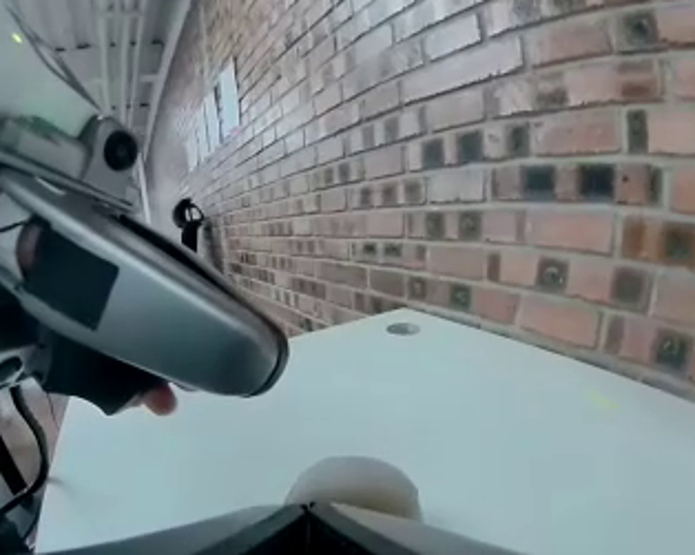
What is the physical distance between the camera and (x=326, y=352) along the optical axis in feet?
1.550

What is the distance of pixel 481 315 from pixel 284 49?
2.983 ft

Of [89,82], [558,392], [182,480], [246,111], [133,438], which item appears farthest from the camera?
[89,82]

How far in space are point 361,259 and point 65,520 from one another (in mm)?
704

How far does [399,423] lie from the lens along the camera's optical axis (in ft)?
0.974

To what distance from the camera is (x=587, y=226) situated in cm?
38.6

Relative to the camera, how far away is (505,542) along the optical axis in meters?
0.162

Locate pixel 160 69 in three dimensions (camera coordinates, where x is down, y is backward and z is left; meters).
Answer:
(-2.079, -2.775, 1.706)

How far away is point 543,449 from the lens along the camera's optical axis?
0.247m

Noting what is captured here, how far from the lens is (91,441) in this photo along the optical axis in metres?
0.258

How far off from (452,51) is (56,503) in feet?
2.464

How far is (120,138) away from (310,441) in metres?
0.264

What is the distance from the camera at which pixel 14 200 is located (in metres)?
0.073

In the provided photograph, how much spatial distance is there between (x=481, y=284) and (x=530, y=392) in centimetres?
22.2

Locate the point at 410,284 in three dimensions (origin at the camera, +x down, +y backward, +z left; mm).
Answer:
(12, -663, -124)

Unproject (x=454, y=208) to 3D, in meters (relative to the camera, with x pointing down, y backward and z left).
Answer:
(-0.115, -0.553, -0.176)

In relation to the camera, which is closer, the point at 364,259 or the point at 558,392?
the point at 558,392

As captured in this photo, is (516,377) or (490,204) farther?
(490,204)

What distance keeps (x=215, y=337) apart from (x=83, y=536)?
0.750ft

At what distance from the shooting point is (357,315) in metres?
0.825

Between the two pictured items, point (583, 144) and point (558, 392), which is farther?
point (583, 144)

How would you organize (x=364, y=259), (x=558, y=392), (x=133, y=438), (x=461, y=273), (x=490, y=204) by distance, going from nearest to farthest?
(x=133, y=438) < (x=558, y=392) < (x=490, y=204) < (x=461, y=273) < (x=364, y=259)

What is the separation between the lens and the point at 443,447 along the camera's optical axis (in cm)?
25.9
